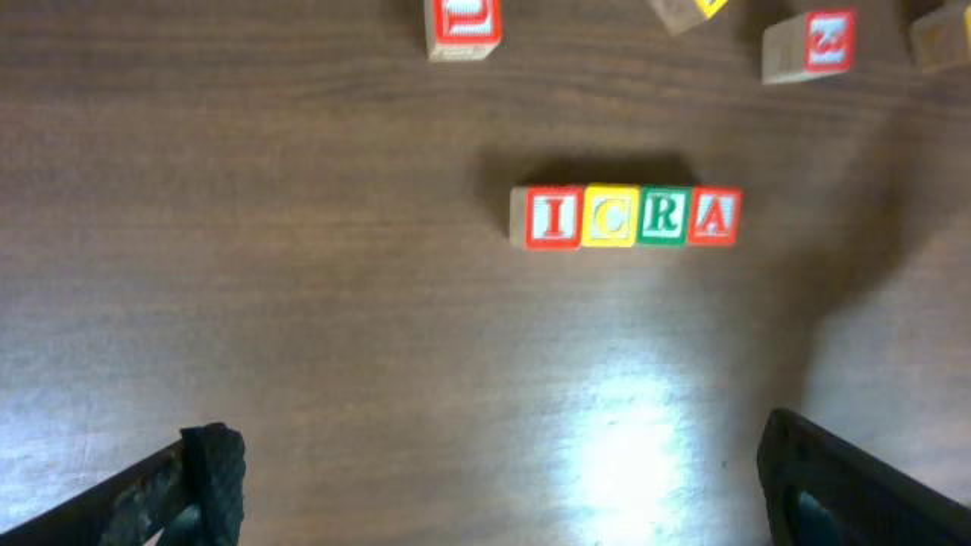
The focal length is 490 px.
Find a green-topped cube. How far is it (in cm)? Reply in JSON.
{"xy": [665, 202], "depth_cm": 25.7}
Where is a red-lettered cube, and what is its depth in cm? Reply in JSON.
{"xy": [716, 203], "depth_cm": 26.4}
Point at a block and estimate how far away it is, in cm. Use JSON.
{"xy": [452, 43], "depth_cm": 22.0}
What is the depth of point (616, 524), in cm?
32.7
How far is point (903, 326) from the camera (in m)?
0.35
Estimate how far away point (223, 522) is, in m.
0.09
